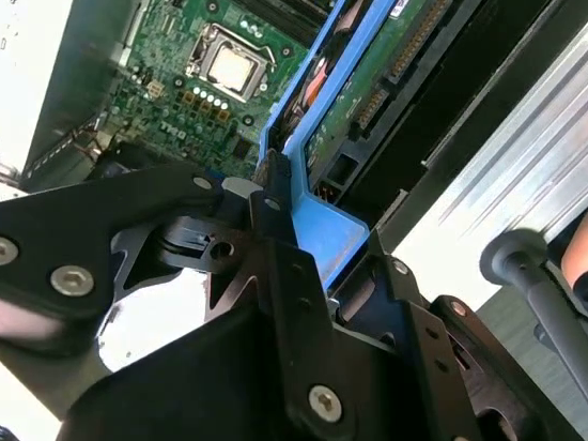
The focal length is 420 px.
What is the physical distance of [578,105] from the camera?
44.1 cm

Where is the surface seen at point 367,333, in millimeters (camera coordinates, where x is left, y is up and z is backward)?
(-19, -30, -113)

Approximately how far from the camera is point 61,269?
0.067 meters

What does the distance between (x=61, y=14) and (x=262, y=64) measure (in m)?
0.183

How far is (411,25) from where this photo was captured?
0.378 ft

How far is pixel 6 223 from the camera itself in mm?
69

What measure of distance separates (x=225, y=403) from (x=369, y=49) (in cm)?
11.6

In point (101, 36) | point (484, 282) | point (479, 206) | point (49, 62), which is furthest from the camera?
point (484, 282)

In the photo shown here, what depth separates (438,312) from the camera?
0.117 m

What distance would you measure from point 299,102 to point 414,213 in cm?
13.2

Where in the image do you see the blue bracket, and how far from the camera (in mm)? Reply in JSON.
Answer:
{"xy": [333, 229], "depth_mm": 131}

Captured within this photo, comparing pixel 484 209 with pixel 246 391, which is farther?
pixel 484 209

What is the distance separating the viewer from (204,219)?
10.2 cm

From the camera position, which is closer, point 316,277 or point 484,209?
point 316,277

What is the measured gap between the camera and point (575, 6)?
0.773ft

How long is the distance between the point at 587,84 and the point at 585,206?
14.6 cm

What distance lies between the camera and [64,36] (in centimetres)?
25.1

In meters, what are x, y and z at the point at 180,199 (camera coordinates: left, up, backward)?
(0.026, 0.005, -0.098)
